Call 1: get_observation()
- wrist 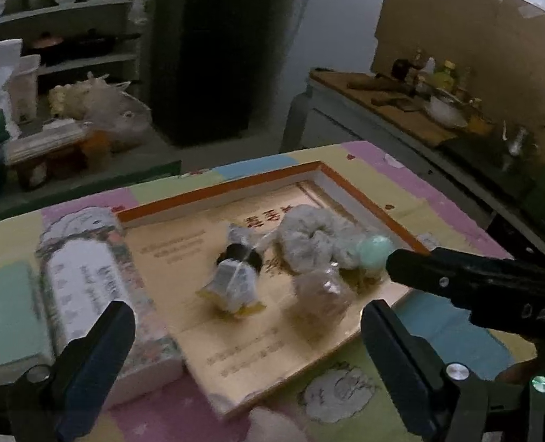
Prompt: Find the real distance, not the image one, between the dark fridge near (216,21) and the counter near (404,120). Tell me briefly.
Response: roughly 1218 mm

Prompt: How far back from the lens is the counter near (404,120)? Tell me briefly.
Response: Estimated at 995 mm.

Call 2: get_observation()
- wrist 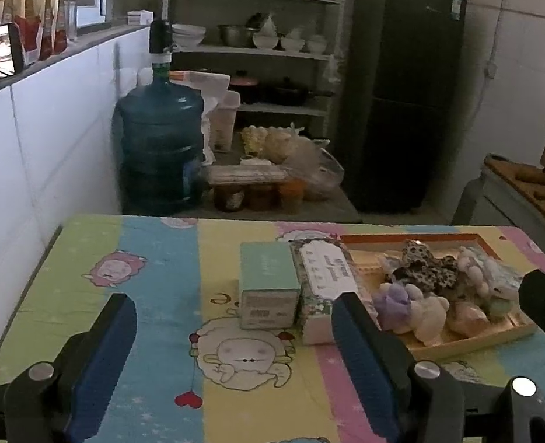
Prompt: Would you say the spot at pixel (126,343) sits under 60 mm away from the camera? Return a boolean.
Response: false

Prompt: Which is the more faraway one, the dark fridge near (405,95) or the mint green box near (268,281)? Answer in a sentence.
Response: The farther one is the dark fridge.

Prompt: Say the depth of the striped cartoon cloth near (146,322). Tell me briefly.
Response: Roughly 400 mm from the viewpoint.

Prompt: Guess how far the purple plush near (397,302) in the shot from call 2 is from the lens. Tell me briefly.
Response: 411 mm.

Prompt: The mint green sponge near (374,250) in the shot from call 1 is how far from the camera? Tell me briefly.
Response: 335 mm from the camera.

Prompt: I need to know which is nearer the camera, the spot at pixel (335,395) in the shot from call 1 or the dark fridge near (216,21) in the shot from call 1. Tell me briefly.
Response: The spot at pixel (335,395) in the shot from call 1.

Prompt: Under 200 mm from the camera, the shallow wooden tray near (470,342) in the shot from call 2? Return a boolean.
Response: false

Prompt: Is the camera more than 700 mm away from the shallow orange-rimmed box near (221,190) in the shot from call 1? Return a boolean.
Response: false

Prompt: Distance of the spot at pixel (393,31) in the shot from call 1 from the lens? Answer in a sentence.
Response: It's 1348 mm away.

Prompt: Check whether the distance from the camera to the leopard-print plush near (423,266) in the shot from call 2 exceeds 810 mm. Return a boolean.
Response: false

